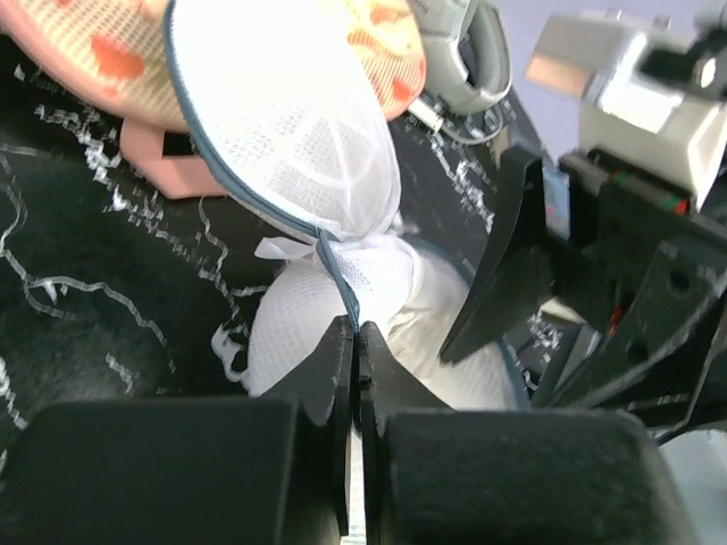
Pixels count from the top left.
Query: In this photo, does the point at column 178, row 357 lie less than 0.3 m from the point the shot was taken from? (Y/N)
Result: Y
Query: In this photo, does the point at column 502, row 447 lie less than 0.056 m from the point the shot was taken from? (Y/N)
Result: Y
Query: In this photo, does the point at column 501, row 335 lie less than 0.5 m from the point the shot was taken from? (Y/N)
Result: Y
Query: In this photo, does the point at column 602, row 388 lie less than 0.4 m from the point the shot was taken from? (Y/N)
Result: Y
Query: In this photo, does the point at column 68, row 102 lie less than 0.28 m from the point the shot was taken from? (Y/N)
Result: Y
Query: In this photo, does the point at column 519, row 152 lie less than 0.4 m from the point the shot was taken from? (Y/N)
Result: Y
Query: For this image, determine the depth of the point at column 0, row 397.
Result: about 0.162 m
